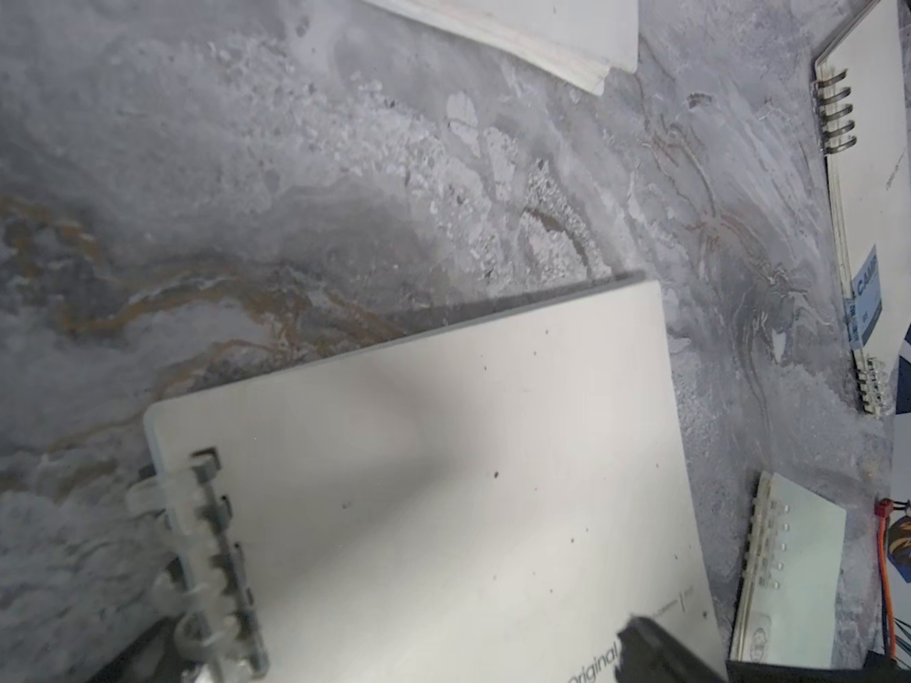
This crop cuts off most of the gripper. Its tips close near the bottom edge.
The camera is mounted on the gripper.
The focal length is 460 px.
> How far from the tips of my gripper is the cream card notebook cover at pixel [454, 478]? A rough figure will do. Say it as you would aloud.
forty-nine millimetres
